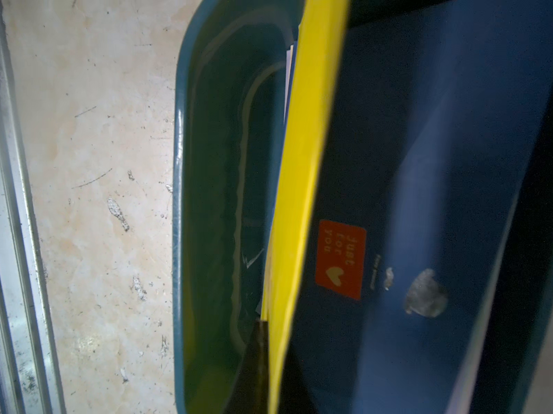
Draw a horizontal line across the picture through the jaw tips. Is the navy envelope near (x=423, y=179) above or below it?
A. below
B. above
B
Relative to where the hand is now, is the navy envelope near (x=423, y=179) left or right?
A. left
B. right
B
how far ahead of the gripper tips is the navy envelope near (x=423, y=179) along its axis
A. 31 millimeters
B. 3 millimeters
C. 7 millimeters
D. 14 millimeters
A
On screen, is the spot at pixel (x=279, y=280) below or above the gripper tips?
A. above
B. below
A
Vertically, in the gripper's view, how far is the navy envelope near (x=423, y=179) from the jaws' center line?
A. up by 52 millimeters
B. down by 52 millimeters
A
